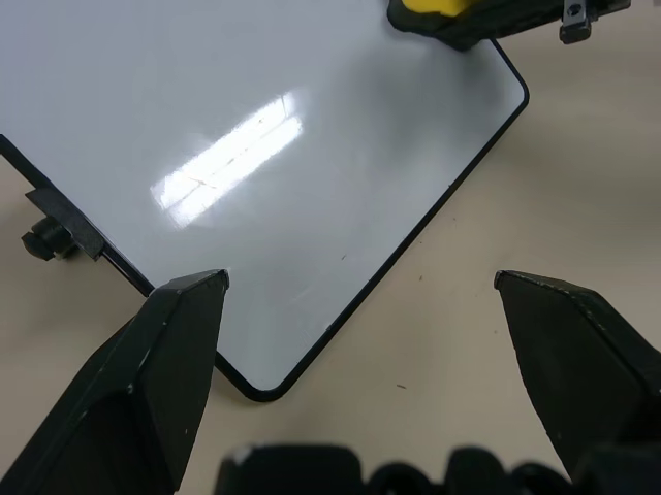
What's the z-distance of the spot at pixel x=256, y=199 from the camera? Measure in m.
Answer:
~0.186 m
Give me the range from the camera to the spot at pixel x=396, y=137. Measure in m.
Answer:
~0.229 m
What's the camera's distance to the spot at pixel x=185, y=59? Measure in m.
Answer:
~0.181 m
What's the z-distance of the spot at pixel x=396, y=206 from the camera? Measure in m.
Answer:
~0.221 m
